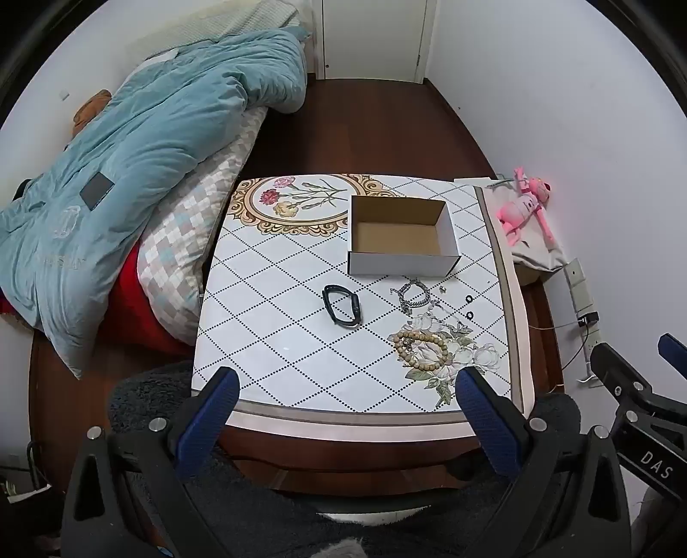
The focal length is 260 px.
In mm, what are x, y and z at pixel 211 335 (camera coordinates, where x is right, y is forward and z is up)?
(-224, 396, -72)

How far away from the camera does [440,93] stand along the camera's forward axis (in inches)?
59.18

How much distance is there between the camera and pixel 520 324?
412 millimetres

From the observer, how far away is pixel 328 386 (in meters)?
0.371

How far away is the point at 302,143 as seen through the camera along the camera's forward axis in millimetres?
1263

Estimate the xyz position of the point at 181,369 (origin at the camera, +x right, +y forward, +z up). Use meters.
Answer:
(-0.281, 0.376, -0.132)

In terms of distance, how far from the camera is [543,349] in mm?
820

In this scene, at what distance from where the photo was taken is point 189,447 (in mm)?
61

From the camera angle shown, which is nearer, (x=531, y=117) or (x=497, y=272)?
(x=497, y=272)

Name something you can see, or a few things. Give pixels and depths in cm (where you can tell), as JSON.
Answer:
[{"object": "silver chain bracelet", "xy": [414, 295]}, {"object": "pink plush toy", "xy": [530, 206], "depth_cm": 75.7}, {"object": "patterned table", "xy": [300, 343], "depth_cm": 39.7}, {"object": "blue quilt", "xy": [128, 171]}, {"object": "black wristband", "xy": [342, 306], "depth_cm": 42.4}, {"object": "wooden bead bracelet", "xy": [423, 349]}]

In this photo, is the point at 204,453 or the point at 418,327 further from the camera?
the point at 418,327

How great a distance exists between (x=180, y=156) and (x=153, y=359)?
0.756 meters

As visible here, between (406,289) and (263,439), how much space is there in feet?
1.085

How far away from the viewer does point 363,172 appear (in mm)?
1164

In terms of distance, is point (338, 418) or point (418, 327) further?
point (418, 327)

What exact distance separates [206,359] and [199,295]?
142 mm

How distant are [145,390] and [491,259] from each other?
651 millimetres

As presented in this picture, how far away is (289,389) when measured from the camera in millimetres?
367
